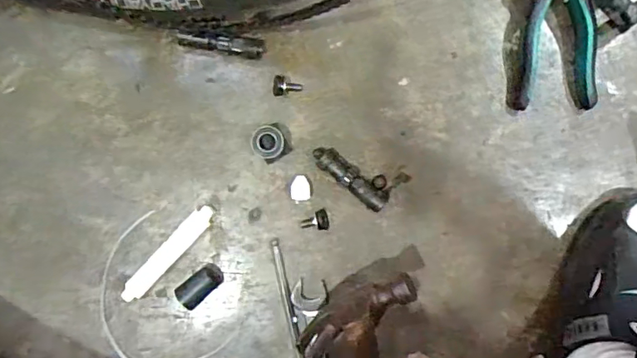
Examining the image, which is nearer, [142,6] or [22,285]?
[142,6]

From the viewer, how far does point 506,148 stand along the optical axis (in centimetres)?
53.0

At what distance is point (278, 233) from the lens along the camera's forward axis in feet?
1.727

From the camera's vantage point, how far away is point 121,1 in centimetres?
48.0

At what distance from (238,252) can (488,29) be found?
0.336 m

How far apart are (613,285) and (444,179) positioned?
17.4 centimetres

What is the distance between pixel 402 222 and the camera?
523 mm

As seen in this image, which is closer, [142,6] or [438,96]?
[142,6]

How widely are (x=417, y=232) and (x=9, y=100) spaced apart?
44.1 centimetres

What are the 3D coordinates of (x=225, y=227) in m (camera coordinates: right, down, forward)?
(-0.093, 0.049, 0.526)

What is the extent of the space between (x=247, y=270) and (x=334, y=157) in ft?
0.466

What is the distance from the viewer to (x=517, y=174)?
530 mm

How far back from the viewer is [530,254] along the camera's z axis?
0.527 m

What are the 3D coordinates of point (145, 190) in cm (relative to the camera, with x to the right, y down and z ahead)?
(-17.5, 1.1, 53.1)

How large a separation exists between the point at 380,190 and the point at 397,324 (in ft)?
0.434

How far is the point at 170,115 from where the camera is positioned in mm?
541

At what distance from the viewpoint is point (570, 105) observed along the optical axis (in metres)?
0.525

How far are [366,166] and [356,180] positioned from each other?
2.5 centimetres

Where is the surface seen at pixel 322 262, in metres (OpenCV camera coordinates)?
(0.004, 0.083, 0.522)

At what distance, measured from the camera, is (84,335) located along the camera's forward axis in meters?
0.531
